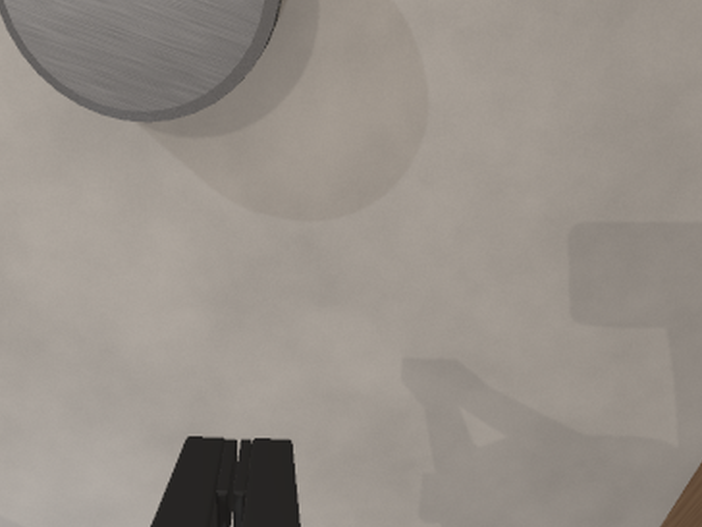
What's the range from the camera to the spot at x=467, y=296 (m)? Round it. Leave out the unit. 0.28
Say how far the spot at x=199, y=105 is from the spot at x=558, y=222. (in m) Round it. Leave out the unit. 0.14
Tell me: the spot at x=199, y=105 or the spot at x=558, y=222, which is nearer the camera? spot at x=199, y=105
The spot at x=361, y=163 and the spot at x=405, y=524: which is further from the camera? spot at x=405, y=524
